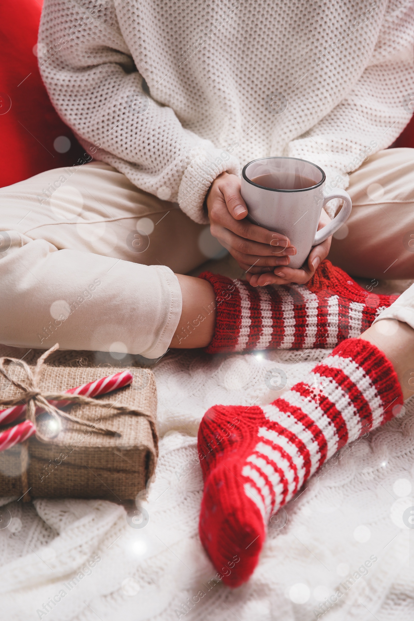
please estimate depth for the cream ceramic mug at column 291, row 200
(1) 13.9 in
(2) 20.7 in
2
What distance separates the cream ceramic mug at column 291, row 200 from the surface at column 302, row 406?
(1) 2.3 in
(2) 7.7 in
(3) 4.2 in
2
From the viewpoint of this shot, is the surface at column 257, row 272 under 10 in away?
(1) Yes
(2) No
2
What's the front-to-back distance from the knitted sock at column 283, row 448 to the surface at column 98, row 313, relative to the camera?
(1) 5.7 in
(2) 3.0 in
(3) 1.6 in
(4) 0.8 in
2
